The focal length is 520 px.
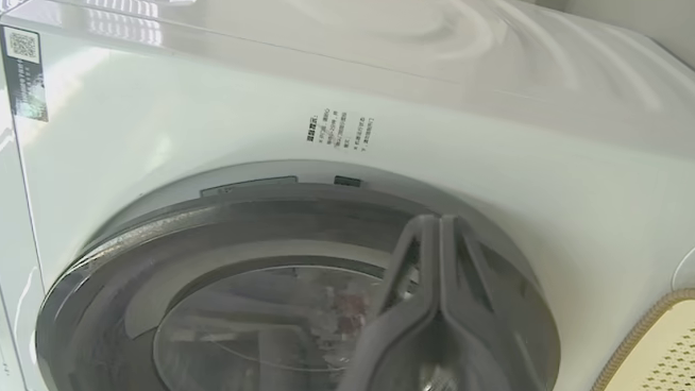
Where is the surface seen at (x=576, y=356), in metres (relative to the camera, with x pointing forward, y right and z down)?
(0.544, 0.248, 0.177)

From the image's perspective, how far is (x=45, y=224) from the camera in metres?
0.451

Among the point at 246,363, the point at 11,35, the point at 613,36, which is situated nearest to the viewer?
the point at 11,35

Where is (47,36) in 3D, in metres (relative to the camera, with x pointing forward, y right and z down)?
(0.368, -0.197, -0.105)

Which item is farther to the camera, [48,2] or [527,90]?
[527,90]

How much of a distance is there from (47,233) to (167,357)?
0.166 meters

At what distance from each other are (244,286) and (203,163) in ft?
0.392

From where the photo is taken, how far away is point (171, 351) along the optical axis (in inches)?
20.99

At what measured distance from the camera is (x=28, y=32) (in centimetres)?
36.7

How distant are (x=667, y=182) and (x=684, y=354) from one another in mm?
221

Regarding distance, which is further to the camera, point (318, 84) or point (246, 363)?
point (246, 363)

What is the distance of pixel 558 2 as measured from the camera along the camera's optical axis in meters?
1.100

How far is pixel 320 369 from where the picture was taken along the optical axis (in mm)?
583

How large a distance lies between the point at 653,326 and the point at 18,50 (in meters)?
0.589

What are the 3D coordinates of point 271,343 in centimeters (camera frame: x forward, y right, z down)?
(55.1, -7.8, 15.2)

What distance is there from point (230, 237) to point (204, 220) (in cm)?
2.6

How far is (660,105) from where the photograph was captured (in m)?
0.505

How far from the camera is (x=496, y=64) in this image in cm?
51.1

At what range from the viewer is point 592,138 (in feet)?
1.311

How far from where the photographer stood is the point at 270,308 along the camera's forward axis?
1.674 ft

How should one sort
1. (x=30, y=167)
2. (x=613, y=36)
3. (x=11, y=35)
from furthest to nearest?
(x=613, y=36)
(x=30, y=167)
(x=11, y=35)

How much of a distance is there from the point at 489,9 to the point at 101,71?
56.0 centimetres

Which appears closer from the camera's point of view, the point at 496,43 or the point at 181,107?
the point at 181,107
